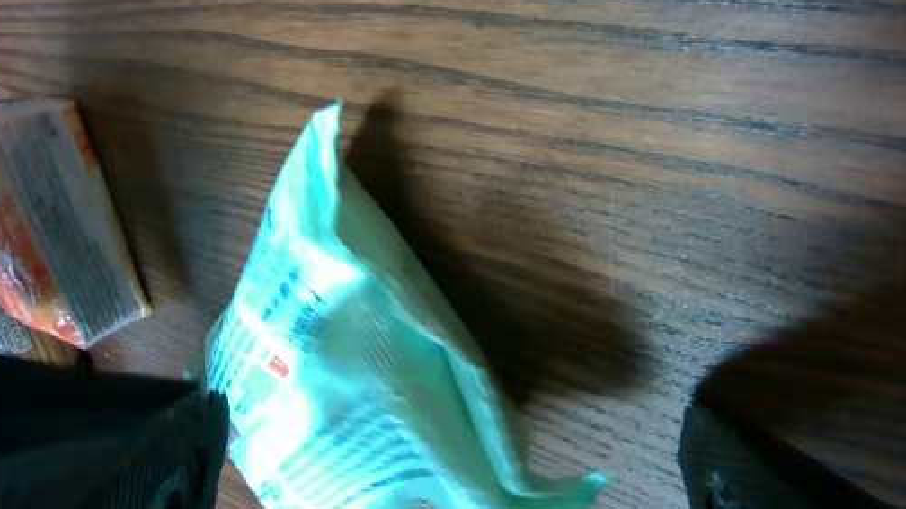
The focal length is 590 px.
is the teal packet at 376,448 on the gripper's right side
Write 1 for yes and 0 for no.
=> 0
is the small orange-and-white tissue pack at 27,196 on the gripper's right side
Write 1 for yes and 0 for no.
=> 0
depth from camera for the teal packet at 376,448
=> 10.8 cm
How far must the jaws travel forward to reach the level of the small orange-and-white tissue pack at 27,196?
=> 7.9 cm
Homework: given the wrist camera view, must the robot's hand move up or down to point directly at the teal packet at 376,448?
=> Down
